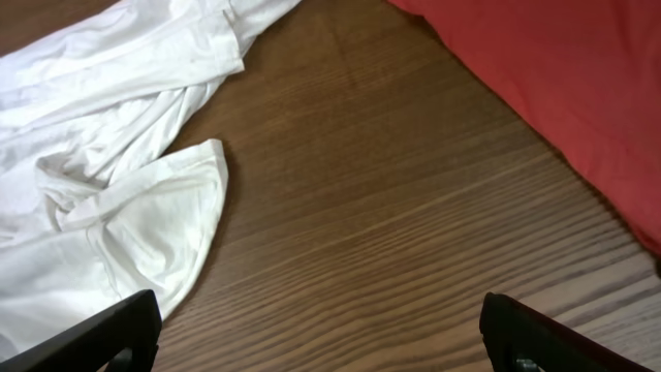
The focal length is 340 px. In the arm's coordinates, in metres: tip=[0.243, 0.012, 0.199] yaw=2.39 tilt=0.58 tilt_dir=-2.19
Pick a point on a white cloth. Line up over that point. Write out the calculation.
White cloth: pixel (111, 211)
Spot straight below the gripper: (348, 258)
Gap right in the image ≈ -0.237 m
Gap up in the image ≈ 0.041 m
Image right, in the arm's axes = (cos(yaw), sin(yaw)) = (cos(2.39), sin(2.39)) = (-0.731, 0.683)
Image up, in the arm's axes = (-sin(yaw), cos(yaw)) = (-0.683, -0.731)
Move = gap right * image right + gap up * image up = -0.237 * (-0.731, 0.683) + 0.041 * (-0.683, -0.731) = (0.145, -0.192) m
Target = tip + move = (0.243, 0.012) + (0.145, -0.192) = (0.388, -0.180) m
Distance to move = sqrt(0.145^2 + (-0.192)^2) = 0.241 m
Lined up before the move (within 0.02 m)? 0.241 >= 0.02, so no
